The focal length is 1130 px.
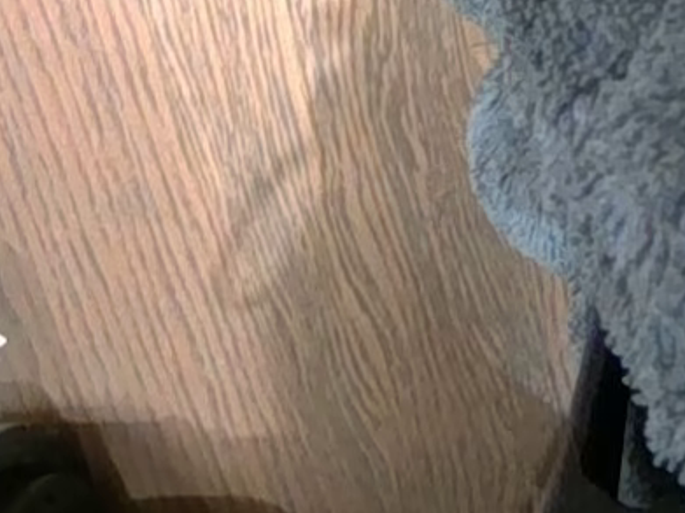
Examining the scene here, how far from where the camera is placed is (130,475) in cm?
61.1

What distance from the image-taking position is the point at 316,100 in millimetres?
503

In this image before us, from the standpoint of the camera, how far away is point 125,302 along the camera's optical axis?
0.568m

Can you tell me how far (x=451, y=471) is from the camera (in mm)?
570

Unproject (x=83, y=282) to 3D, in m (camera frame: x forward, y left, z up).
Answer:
(0.568, 0.112, -0.011)

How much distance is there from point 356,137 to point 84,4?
0.399ft

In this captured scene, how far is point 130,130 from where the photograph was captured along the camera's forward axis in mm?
529

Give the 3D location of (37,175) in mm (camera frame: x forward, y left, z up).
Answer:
(549, 128, 36)

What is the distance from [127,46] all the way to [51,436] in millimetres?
193

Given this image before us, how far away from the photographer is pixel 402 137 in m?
0.502

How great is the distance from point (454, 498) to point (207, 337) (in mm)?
142

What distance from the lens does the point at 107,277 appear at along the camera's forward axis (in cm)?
56.4

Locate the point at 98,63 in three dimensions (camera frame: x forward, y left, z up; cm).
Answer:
(51.8, 9.8, 8.2)

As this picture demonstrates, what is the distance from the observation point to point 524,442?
55.6 cm

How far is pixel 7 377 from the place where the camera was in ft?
1.971

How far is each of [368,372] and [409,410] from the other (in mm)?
27

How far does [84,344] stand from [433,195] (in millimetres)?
184
